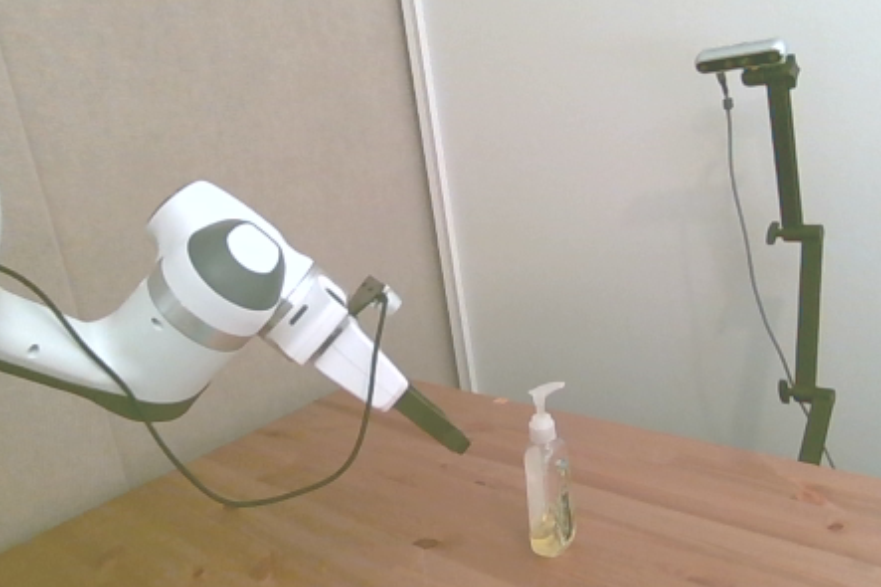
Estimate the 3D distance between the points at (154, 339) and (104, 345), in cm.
4.6
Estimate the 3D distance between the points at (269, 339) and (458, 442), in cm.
20.4
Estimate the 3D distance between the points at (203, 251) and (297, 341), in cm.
11.3
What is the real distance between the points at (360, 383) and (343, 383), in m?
0.015
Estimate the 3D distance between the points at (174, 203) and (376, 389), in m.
0.235
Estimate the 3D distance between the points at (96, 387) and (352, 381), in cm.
19.9
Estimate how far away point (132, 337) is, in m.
0.615
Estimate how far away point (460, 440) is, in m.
0.758
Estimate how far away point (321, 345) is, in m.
0.674
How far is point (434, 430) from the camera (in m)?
0.745
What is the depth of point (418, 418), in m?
0.735
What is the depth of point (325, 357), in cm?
67.3
